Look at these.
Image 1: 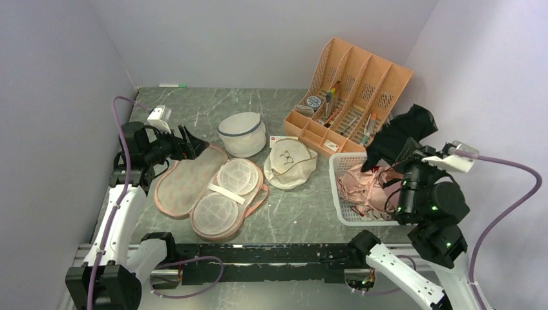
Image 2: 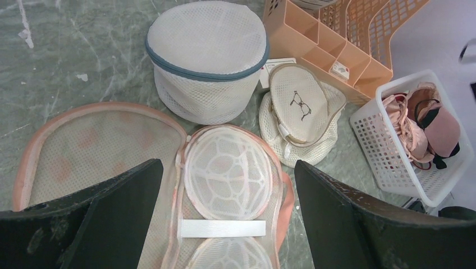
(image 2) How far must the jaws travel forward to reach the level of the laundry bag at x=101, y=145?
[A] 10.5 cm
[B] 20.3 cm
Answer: [A] 10.5 cm
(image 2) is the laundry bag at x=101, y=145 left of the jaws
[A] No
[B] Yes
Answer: [B] Yes
